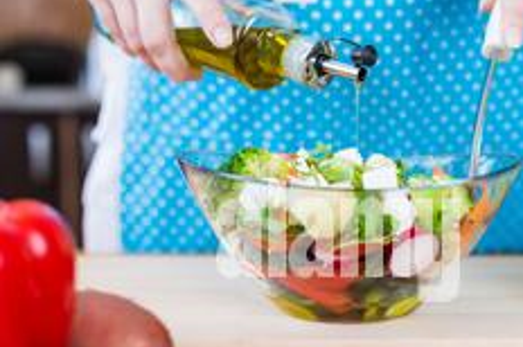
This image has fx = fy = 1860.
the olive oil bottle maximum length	19 centimeters
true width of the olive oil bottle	6 centimeters
